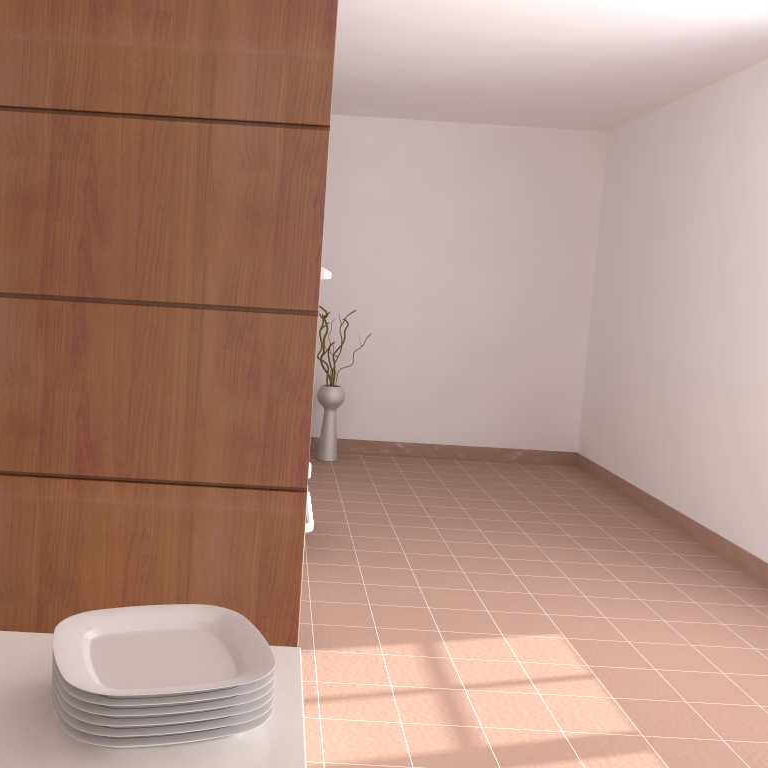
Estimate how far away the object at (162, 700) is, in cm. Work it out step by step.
Endpoints: (57, 685), (261, 698)
True span: about 22.1 cm
Apparent span = sqrt((261 - 57)^2 + (698 - 685)^2) = 204 px
Focal length: about 890 px
Distance from the camera = focal length * true span / apparent span = 890 * 22.1 / 204 = 96.4 cm
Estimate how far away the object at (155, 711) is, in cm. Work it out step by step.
Endpoints: (55, 687), (270, 693)
True span: about 23.3 cm
Apparent span = sqrt((270 - 55)^2 + (693 - 687)^2) = 215 px
Distance from the camera = focal length * true span / apparent span = 890 * 23.3 / 215 = 96.5 cm
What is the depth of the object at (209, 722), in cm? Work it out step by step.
Endpoints: (53, 700), (272, 704)
True span: about 23.8 cm
Apparent span = sqrt((272 - 53)^2 + (704 - 700)^2) = 219 px
Distance from the camera = focal length * true span / apparent span = 890 * 23.8 / 219 = 96.7 cm
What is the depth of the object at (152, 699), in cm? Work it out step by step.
Endpoints: (53, 671), (273, 683)
True span: about 23.8 cm
Apparent span = sqrt((273 - 53)^2 + (683 - 671)^2) = 220 px
Distance from the camera = focal length * true span / apparent span = 890 * 23.8 / 220 = 96.3 cm
